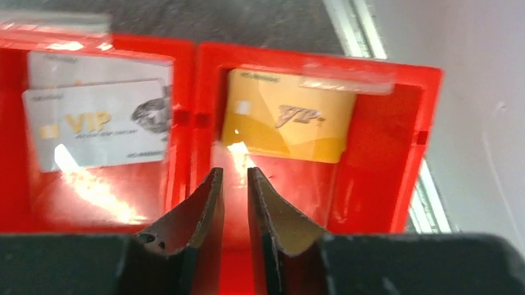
Input: Tell the distance of the fingers tips to the orange-yellow credit card near [288, 118].
Output: 9.1 centimeters
Input: How far ahead, along the approach direction, is the red tray near [352, 193] from the gripper fingers?
Output: 3.5 centimeters
Input: Euclidean distance, fingertips → the thin credit card near [100, 125]?
Output: 11.5 centimeters
Input: does the tool need to go right to center on the red tray near [352, 193]
Output: yes
